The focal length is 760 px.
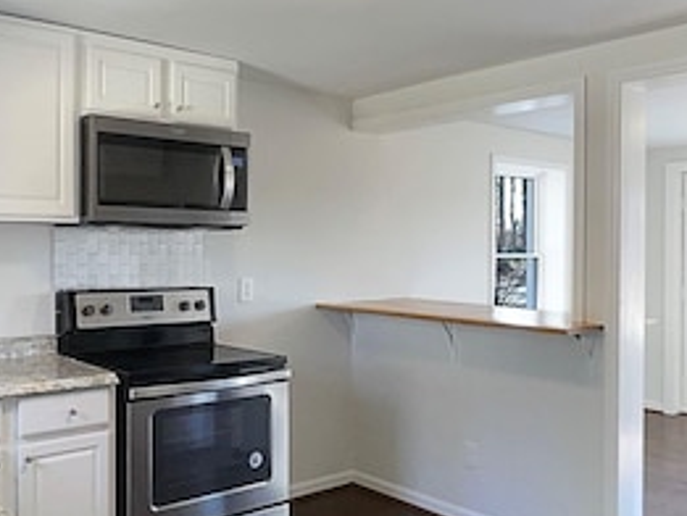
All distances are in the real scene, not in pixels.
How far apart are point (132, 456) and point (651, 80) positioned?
8.24ft

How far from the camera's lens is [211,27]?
3.13 m

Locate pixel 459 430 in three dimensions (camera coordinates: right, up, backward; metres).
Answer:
(0.58, -0.90, -3.90)

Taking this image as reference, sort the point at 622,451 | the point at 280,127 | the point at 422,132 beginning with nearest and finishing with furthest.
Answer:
the point at 622,451 < the point at 280,127 < the point at 422,132

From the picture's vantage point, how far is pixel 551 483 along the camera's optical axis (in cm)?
347

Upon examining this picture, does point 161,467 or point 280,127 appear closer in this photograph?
point 161,467

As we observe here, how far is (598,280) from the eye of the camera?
3344mm

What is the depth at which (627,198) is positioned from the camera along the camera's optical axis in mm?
3341

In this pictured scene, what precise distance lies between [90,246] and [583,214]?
216cm

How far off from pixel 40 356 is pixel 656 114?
13.8ft

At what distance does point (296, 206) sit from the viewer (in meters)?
4.26

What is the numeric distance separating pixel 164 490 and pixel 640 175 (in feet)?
7.80

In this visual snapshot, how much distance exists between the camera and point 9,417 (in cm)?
251

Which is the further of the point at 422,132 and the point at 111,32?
the point at 422,132

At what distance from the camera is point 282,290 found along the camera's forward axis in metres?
4.19

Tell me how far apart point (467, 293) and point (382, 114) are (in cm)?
156

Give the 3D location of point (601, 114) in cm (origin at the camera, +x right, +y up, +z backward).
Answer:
(106, 57, -339)

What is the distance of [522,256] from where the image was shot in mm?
6128

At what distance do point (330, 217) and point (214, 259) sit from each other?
85 cm

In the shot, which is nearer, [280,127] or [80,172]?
[80,172]

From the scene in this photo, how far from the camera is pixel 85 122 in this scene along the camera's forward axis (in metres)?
3.01

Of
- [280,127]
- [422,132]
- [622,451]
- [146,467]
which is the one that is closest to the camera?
[146,467]

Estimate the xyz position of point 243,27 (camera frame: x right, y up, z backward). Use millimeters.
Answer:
(-414, 898, -3145)
